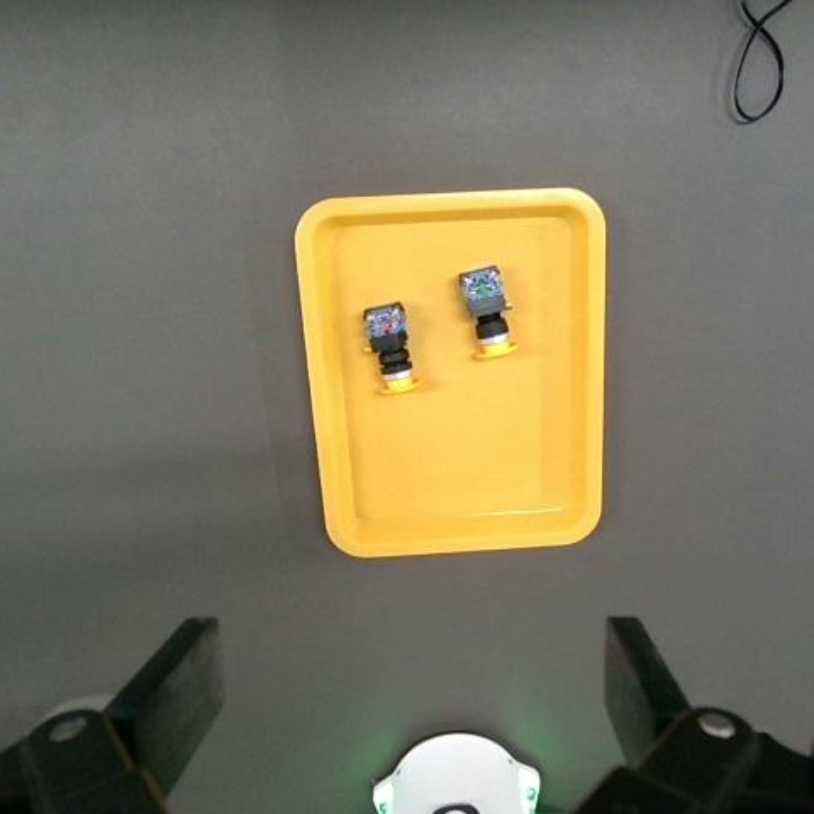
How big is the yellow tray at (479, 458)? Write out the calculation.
Actual size ≈ 33.3 cm
Opposite edges: (448, 194), (467, 550)
Size in the image = √((467 - 448)² + (550 - 194)²) = 357 px
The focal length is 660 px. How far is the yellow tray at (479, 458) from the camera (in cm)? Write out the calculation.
Depth = focal length · actual size / size in the image = 660 · 33.3 / 357 = 61.6 cm
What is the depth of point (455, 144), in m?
0.57
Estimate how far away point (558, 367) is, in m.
0.62
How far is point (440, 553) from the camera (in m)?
0.67
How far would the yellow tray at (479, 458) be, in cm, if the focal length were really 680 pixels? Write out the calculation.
Depth = focal length · actual size / size in the image = 680 · 33.3 / 357 = 63.4 cm
